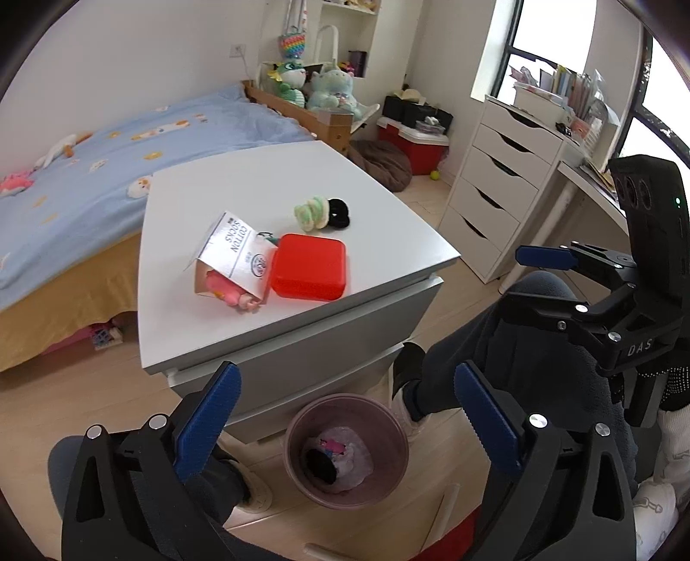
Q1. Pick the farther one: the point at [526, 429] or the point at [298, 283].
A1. the point at [298, 283]

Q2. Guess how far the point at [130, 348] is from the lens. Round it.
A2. approx. 24 inches

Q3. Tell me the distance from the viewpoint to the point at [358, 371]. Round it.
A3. approx. 17 inches

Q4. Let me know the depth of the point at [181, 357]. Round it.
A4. approx. 7 inches

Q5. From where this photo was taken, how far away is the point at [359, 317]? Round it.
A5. approx. 11 inches

